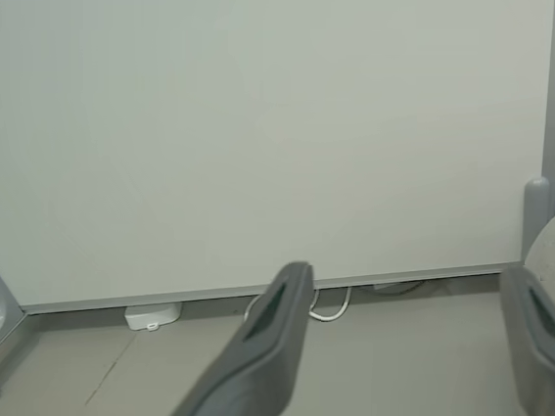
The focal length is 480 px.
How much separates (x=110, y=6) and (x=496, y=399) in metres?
0.75

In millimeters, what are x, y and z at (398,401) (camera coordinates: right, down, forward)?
(173, 289, 675)

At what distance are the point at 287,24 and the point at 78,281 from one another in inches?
23.15

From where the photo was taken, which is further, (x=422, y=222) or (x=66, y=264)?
(x=66, y=264)

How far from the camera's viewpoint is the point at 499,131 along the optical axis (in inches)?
26.20

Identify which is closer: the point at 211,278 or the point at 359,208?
the point at 359,208

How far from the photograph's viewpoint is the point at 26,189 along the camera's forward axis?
0.87 metres

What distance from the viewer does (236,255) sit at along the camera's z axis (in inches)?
33.92

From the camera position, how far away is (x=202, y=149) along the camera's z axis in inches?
30.55

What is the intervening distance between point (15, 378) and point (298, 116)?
684 mm

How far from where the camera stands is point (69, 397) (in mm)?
866

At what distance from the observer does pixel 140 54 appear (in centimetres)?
72.4

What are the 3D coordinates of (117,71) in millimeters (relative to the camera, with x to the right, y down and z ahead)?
(-208, -183, 743)

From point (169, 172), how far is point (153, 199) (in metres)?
0.06

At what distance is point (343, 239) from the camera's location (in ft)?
2.65

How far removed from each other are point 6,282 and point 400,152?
0.74 m

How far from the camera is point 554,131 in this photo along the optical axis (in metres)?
0.65

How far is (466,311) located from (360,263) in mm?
212

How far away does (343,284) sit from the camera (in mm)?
852

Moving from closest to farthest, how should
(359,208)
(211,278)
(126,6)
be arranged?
1. (126,6)
2. (359,208)
3. (211,278)

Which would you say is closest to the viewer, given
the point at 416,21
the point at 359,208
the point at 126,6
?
the point at 416,21

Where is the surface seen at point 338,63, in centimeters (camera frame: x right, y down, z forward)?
(8.2, -19.7, 67.1)

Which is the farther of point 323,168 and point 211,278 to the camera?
point 211,278
